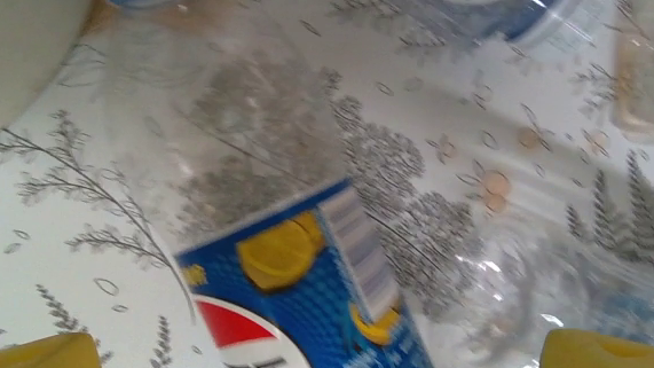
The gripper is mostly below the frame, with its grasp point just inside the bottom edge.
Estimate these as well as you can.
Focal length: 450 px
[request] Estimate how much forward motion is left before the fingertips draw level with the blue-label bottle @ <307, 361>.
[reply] around 0.010 m
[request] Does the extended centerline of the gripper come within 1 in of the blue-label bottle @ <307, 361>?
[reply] yep
